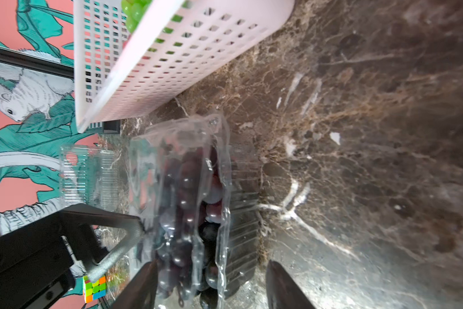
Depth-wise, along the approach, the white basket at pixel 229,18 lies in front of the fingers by 8 cm.
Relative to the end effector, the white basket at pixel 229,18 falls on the right.
